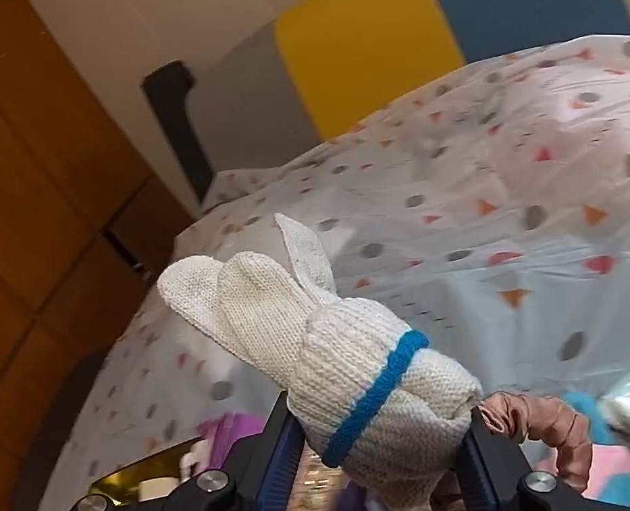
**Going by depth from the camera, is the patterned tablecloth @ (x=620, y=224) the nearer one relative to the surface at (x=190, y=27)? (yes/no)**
yes

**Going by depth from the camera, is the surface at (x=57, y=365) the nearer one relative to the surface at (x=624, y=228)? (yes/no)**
no

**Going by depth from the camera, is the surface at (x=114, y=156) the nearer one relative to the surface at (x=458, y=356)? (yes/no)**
no

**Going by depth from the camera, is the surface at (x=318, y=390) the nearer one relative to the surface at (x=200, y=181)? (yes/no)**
yes

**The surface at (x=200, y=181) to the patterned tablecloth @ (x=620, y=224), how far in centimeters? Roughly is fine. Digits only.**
120

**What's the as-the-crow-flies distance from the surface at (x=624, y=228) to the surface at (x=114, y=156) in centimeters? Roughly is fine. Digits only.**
161

